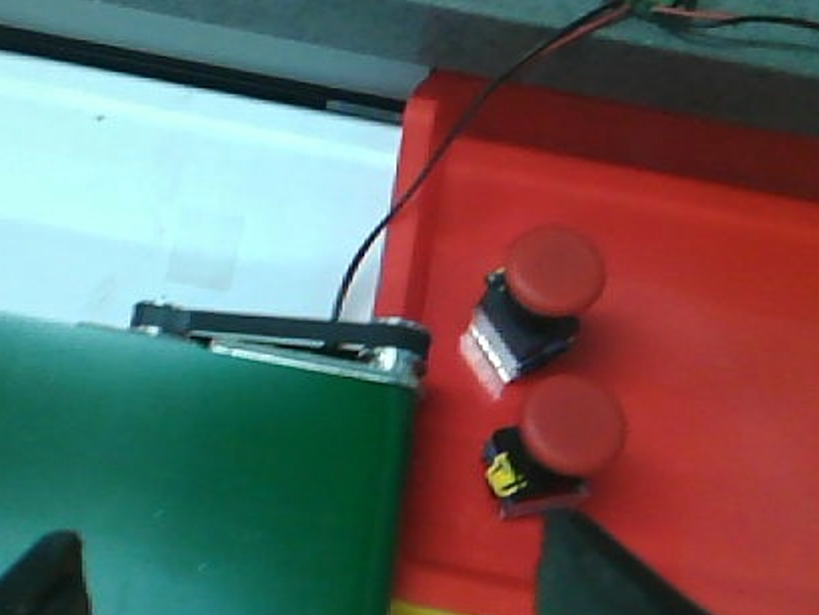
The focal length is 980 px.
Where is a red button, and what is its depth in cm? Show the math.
Location: (553, 261)
Endpoints: (505, 270), (603, 270)
Apparent span = 603 - 505 = 98 px
True span ~ 3.6 cm
Depth = focal length * true span / apparent span = 980 * 3.6 / 98 = 36.0 cm
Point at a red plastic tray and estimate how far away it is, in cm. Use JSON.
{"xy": [765, 333], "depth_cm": 45.1}
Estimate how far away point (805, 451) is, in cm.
42.8
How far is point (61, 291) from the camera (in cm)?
44.0
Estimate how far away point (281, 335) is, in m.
0.370
